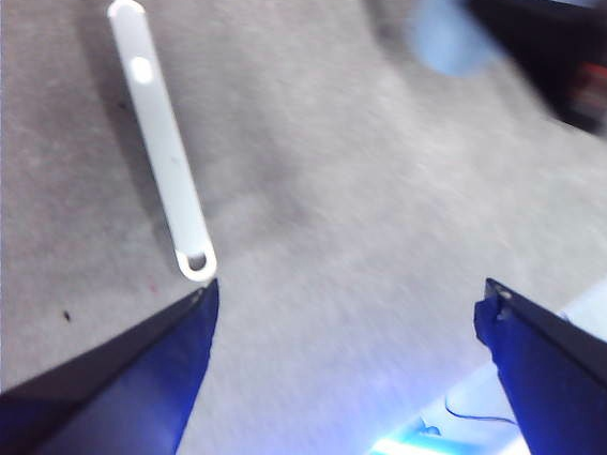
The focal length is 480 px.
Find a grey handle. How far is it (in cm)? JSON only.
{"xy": [136, 52], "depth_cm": 28.5}
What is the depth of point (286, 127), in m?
0.319
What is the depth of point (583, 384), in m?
0.070
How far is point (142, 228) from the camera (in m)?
0.273
